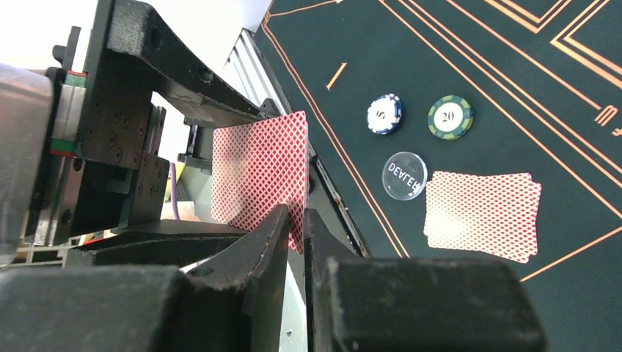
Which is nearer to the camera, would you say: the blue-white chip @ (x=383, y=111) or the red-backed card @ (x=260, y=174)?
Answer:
The red-backed card.
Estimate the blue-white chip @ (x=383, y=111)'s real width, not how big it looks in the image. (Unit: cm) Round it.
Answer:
About 4 cm, judging by the image.
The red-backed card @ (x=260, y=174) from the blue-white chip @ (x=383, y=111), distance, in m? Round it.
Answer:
I'd say 0.21 m.
